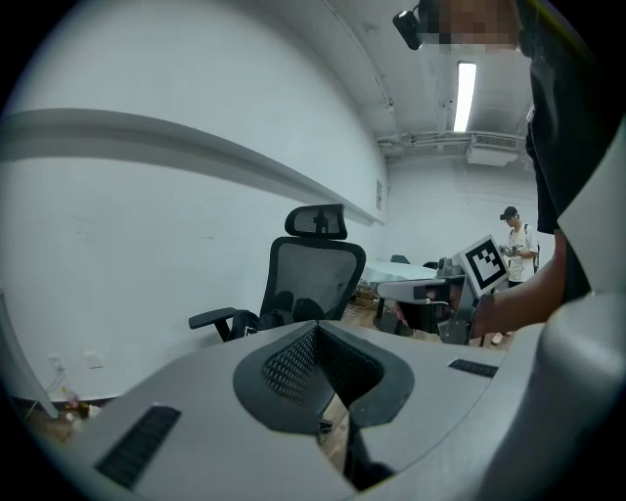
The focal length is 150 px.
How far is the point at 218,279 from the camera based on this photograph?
0.745 metres

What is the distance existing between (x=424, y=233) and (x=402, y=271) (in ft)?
6.662

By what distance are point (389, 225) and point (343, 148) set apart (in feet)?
7.385

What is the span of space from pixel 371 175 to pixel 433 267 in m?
1.907

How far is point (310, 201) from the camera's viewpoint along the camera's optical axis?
129.9 cm

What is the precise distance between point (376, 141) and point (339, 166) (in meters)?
1.759

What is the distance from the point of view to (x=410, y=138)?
6.890 feet

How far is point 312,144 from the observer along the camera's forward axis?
3.304 ft

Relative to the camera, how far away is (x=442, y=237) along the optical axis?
8.050ft

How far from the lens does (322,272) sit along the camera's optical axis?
63.1 centimetres

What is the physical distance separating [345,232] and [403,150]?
328.1 centimetres

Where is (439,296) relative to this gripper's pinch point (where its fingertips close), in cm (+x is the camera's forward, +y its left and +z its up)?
(5.2, -16.5, -1.1)

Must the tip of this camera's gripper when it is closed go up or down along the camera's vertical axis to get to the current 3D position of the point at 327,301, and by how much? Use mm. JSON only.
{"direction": "down", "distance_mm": 161}

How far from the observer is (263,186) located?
90.5 centimetres

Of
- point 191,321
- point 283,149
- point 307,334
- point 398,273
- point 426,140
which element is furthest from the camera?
point 426,140

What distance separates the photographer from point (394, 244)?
3024 millimetres

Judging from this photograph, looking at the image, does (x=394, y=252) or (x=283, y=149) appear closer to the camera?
(x=283, y=149)

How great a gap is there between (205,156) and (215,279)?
66.9 centimetres

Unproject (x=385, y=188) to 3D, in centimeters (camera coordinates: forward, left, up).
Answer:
(288.3, -155.9, 133.9)

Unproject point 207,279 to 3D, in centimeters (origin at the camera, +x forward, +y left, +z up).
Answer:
(69.5, 57.7, -16.0)

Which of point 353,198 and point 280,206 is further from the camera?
point 353,198

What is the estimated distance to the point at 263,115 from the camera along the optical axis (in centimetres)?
64.8

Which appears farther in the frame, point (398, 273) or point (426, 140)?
point (426, 140)

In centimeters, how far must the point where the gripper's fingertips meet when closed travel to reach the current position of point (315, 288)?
53.0

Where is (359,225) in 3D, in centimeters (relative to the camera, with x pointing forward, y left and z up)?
(213.1, -67.8, 36.5)

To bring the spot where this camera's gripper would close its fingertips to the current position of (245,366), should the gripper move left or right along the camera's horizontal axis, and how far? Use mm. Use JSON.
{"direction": "left", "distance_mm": 38}

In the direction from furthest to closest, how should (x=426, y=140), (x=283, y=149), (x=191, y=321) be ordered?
(x=426, y=140)
(x=283, y=149)
(x=191, y=321)
